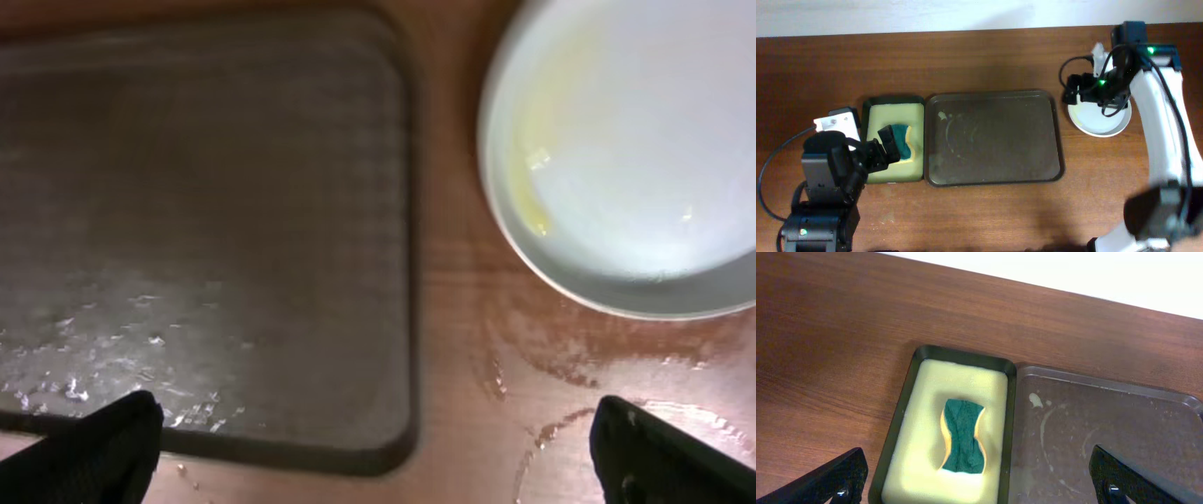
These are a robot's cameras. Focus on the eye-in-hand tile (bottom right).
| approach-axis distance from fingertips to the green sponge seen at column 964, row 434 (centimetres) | 21 |
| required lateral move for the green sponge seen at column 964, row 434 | left |
